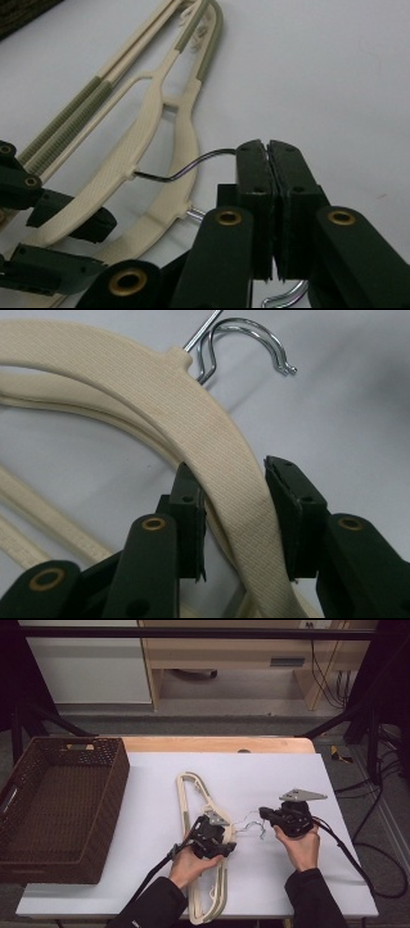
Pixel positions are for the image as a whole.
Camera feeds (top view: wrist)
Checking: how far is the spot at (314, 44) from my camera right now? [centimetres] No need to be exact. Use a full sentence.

The estimated depth of the spot at (314, 44) from the camera is 25 centimetres.

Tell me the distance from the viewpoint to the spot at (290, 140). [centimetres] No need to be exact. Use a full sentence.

The camera sees the spot at (290, 140) at a depth of 21 centimetres.

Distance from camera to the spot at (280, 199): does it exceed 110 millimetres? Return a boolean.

False

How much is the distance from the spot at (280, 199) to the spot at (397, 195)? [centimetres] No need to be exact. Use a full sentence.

The distance of the spot at (280, 199) from the spot at (397, 195) is about 13 centimetres.

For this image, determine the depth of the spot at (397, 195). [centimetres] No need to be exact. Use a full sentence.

From where the picture was taken, the spot at (397, 195) is about 17 centimetres away.

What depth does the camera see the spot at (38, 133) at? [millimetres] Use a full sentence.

Relative to the camera, the spot at (38, 133) sits at a depth of 266 millimetres.

